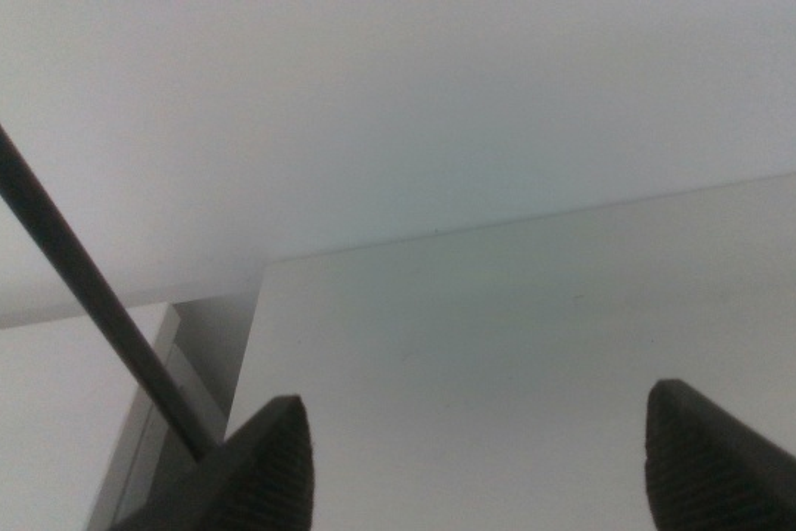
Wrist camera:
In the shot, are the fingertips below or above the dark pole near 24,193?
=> below
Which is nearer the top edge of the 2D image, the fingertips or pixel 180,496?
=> the fingertips
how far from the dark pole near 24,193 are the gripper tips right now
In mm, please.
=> 323
